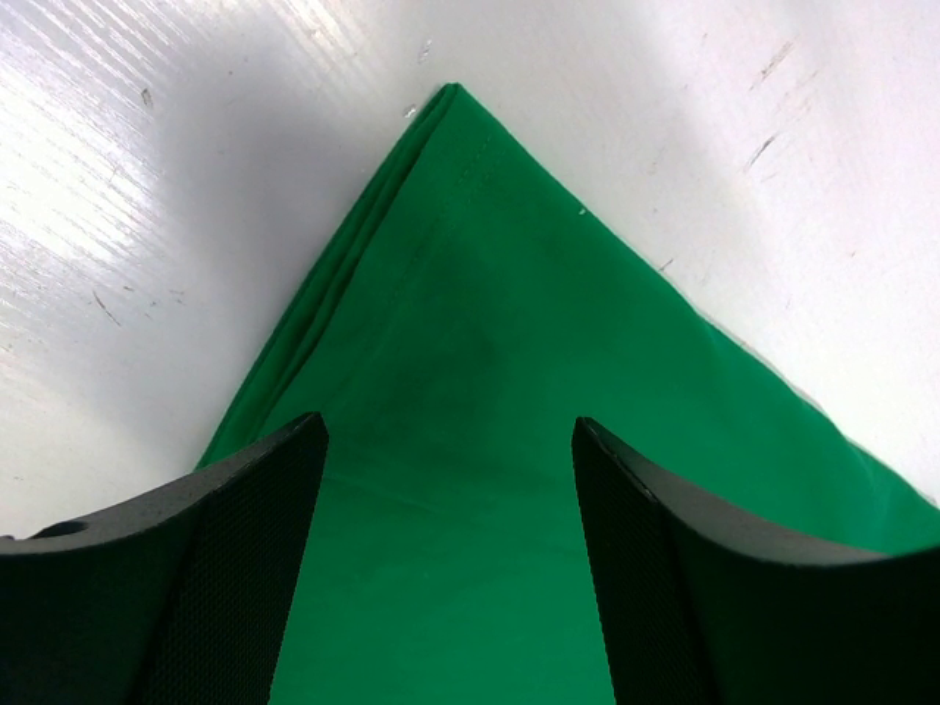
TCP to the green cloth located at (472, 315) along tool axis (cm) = 5.2
